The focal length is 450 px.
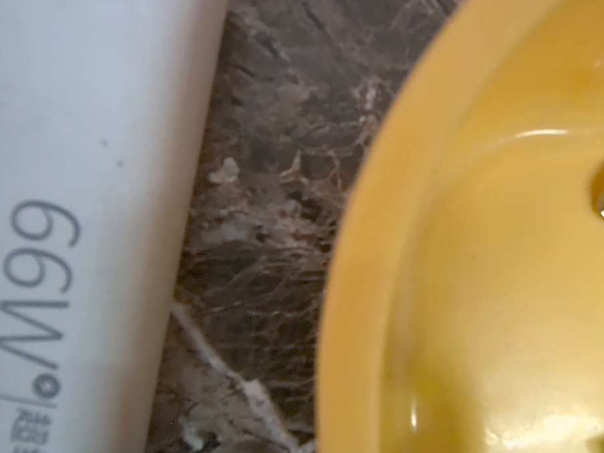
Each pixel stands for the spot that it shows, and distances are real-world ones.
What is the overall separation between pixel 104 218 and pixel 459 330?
0.075m

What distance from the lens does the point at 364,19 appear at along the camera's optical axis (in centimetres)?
10.1

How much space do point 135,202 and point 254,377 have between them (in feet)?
0.158

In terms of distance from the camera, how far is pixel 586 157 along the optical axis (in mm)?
96

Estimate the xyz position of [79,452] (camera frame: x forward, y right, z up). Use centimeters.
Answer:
(8.5, -3.8, -3.7)

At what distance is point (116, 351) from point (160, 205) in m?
0.025

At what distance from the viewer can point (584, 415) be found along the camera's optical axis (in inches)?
3.91

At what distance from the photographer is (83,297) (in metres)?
0.082

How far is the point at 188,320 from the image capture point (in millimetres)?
108

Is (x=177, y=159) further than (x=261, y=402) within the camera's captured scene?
No

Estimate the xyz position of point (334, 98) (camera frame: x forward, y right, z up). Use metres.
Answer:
(0.103, 0.008, 0.026)

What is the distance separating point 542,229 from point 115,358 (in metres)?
0.092

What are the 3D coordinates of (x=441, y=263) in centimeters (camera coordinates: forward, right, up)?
(10.0, 3.2, -0.8)

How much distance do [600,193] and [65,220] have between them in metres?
0.108

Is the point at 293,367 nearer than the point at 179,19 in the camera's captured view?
No

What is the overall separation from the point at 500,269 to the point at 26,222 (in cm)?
9.1

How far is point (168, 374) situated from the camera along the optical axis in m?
0.110

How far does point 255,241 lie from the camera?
0.106 meters

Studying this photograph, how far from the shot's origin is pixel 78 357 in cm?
8.3

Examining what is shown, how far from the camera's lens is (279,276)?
4.18 inches
